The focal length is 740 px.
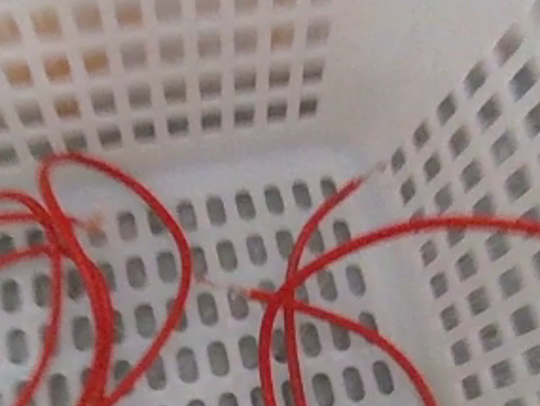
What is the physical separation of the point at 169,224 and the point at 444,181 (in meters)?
0.08

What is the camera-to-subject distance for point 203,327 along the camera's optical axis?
21.9 centimetres

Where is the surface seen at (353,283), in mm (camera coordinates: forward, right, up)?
(230, 26, -25)

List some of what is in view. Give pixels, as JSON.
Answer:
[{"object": "red cables", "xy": [101, 319]}]

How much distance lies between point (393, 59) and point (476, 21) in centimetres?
3.2

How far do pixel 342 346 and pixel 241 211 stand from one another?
0.05 meters

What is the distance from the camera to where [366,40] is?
0.719ft

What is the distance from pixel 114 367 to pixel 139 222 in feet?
0.15

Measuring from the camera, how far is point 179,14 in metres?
0.20

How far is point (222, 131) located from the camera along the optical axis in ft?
0.78

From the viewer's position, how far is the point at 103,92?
0.22 m

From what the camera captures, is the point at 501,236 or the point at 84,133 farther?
the point at 84,133

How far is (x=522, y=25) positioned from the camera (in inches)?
7.05

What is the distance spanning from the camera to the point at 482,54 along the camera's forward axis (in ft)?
0.63

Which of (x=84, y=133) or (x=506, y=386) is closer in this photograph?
(x=506, y=386)

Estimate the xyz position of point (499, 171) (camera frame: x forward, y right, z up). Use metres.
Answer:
(0.191, 0.058, 0.007)

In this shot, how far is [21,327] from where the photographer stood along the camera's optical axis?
21.3 centimetres
